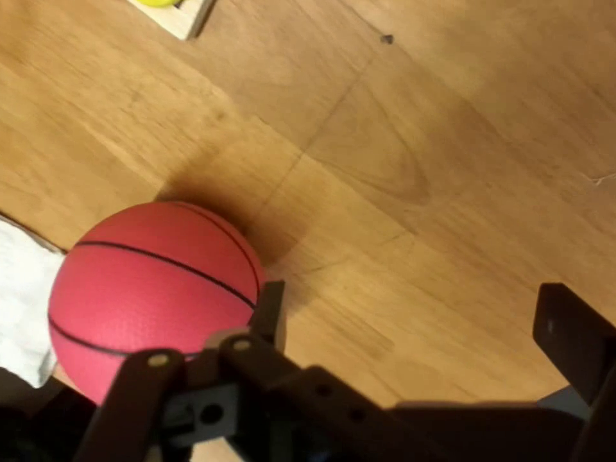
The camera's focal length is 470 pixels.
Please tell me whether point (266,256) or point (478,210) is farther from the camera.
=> point (266,256)
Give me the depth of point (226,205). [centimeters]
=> 30.2 cm
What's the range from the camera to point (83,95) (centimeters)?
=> 28.7 cm
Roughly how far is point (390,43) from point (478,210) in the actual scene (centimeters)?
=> 10.0 cm
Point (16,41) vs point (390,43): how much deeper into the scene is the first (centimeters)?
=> 5.8 cm
